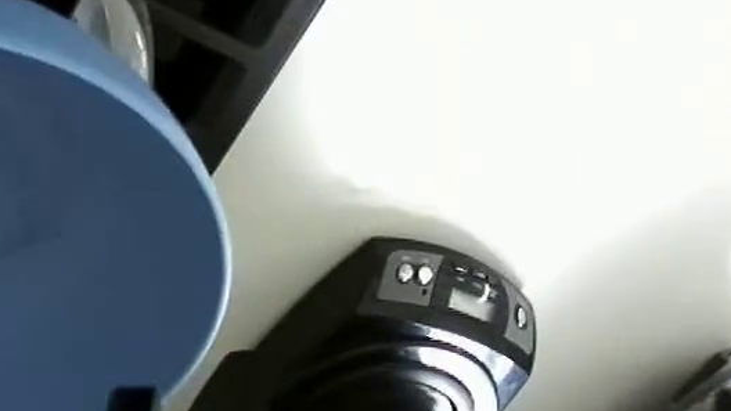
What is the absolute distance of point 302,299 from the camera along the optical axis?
2.112ft

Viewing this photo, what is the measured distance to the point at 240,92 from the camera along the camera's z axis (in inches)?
19.91

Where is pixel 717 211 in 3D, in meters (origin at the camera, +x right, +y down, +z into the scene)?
(0.221, 0.005, 0.679)

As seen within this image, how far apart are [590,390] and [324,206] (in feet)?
0.907

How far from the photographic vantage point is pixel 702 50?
603 mm

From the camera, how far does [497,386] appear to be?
67.7 centimetres

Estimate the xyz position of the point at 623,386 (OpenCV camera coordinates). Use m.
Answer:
(0.187, 0.134, 0.762)

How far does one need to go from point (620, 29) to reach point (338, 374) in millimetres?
259

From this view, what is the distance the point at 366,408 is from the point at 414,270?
0.094 metres

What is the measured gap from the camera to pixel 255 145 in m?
0.564

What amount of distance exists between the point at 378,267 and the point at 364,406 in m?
0.092

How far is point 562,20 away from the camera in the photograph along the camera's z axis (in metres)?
0.566

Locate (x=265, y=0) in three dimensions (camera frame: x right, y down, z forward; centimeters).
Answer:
(-4.8, -9.6, 48.7)

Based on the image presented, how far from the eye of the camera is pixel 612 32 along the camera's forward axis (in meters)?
0.579

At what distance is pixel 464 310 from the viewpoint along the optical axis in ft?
2.129

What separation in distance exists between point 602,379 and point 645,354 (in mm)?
34

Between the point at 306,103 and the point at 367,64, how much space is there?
0.125 feet

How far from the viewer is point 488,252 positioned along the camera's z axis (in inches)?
25.81
